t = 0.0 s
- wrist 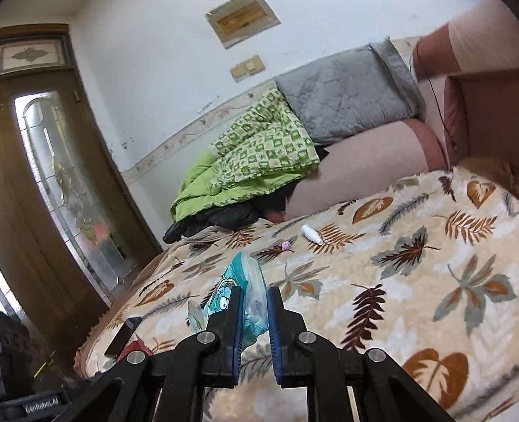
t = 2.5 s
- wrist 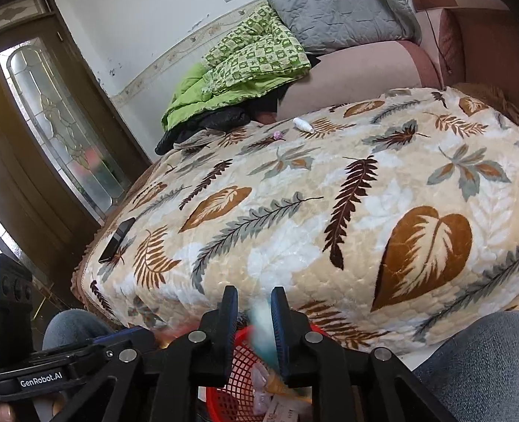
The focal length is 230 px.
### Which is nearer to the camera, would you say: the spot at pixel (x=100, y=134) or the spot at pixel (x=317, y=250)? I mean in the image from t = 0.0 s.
the spot at pixel (x=317, y=250)

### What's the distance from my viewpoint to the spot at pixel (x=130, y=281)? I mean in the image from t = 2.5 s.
41.1 cm

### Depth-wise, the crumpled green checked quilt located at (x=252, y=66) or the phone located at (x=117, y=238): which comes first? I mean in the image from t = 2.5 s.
the phone

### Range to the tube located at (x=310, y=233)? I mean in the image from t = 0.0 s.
62.6 cm

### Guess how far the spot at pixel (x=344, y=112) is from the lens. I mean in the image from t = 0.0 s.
82.2 cm

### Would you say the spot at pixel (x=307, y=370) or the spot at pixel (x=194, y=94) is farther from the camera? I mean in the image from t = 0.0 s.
the spot at pixel (x=194, y=94)

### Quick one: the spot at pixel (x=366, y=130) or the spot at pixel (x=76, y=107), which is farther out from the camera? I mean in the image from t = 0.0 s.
the spot at pixel (x=76, y=107)

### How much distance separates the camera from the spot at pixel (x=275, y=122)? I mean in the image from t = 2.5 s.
87.9 cm

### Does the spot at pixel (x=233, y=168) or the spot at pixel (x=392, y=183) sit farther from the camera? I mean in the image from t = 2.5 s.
the spot at pixel (x=233, y=168)

